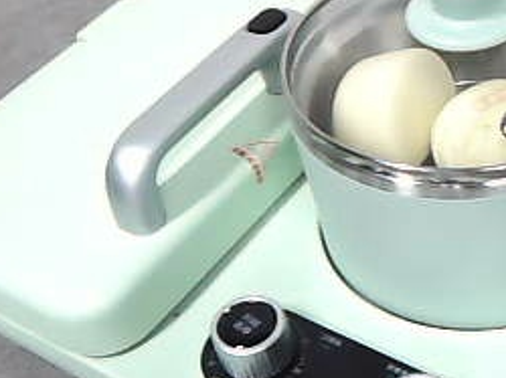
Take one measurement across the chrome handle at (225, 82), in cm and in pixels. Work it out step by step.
Real size ≈ 12.9 cm
Edge pixels: (113, 212), (289, 11)
Apparent size = sqrt((289 - 113)^2 + (212 - 11)^2) = 267 px
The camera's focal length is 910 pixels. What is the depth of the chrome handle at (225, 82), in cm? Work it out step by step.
Distance from the camera = focal length * real size / apparent size = 910 * 12.9 / 267 = 44.0 cm
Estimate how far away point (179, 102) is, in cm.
40.4
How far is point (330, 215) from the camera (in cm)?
38.0
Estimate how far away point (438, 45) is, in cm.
34.9
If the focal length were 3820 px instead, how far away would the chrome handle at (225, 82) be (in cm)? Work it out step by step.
Distance from the camera = focal length * real size / apparent size = 3820 * 12.9 / 267 = 184.6 cm
